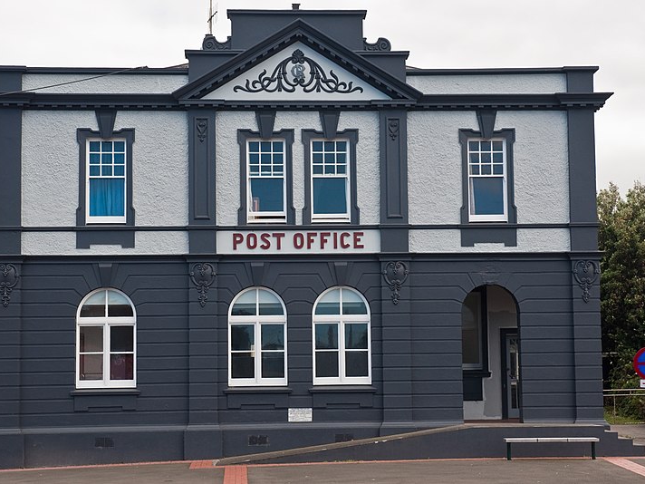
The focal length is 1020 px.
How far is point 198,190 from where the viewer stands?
2220 cm

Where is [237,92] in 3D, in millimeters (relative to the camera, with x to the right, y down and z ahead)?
(-1876, -3301, 22557)

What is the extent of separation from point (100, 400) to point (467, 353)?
29.9 feet

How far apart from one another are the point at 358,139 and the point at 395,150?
0.87 meters

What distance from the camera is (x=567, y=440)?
20973 mm

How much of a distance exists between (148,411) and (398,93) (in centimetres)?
879

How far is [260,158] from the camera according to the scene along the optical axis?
74.2 ft

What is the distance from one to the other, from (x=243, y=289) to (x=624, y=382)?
19.5m

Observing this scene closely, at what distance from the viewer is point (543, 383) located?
22178 millimetres

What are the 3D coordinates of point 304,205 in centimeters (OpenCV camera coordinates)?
(-39, -81, 2238)

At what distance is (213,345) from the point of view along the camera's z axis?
21982 mm

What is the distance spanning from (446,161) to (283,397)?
632 centimetres

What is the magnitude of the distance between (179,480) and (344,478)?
301 cm

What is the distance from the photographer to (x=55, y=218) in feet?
72.6

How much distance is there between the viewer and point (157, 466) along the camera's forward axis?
819 inches

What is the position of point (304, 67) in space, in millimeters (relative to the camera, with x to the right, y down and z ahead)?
(-393, -3884, 22674)

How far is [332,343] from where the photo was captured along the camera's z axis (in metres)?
22.4

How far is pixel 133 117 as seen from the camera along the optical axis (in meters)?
22.5
